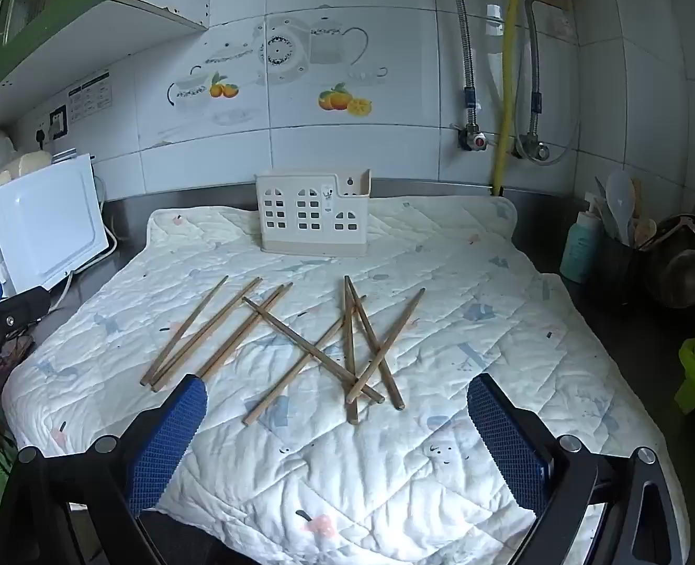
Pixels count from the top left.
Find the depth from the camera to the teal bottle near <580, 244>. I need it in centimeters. Depth: 45 centimeters.
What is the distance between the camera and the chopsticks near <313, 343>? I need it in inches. Roughly 14 inches.
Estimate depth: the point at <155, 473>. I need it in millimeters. It's 63 millimeters away.
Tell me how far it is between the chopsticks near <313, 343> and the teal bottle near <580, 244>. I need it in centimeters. 47 centimeters
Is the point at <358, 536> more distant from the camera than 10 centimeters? Yep
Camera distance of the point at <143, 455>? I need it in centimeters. That's 6 centimeters.
